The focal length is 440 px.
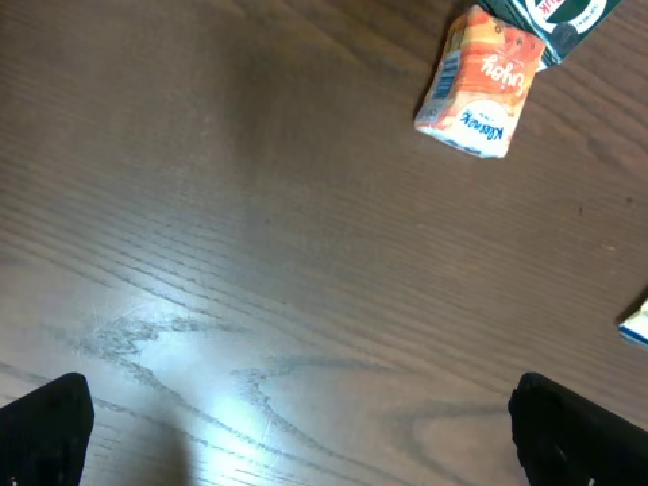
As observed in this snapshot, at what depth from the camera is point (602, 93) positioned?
1.021 feet

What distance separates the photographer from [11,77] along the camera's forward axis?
232mm

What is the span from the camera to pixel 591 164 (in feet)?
1.040

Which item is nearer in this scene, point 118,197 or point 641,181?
point 118,197

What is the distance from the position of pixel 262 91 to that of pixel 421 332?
7.52 inches

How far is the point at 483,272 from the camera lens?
1.019 feet

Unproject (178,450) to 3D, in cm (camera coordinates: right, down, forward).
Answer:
(-9.6, 13.7, 28.2)

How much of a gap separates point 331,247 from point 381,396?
11.2 cm

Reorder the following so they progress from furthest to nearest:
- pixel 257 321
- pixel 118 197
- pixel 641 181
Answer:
pixel 641 181 > pixel 257 321 > pixel 118 197

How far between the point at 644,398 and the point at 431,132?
0.914ft

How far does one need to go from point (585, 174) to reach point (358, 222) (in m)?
0.167

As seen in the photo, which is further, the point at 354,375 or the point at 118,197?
the point at 354,375

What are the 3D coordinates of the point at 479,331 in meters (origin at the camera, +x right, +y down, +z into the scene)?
(0.110, 0.063, 0.316)

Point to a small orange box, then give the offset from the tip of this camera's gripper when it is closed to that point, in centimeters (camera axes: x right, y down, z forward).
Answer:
[482, 83], offset (9.7, -12.5, 16.0)

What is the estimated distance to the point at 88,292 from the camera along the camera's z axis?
25.6cm

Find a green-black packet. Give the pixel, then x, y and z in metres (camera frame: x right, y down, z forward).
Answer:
(558, 20), at (0.137, -0.130, 0.263)

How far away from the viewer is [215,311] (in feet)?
0.899

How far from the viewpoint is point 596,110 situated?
1.024 feet

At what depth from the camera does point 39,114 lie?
23.7cm
